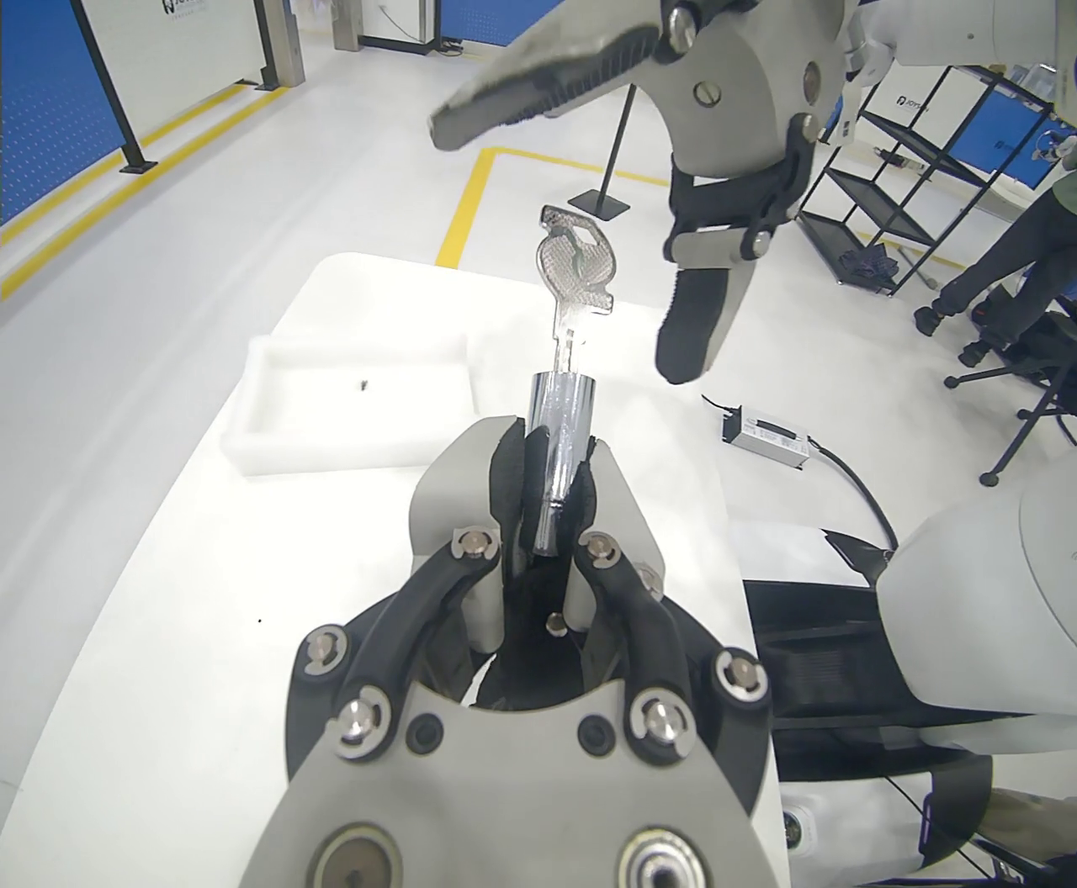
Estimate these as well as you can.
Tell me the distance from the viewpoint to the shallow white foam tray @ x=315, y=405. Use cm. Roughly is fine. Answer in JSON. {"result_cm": 45}
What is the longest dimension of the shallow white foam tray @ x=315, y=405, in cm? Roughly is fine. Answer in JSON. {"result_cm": 25}
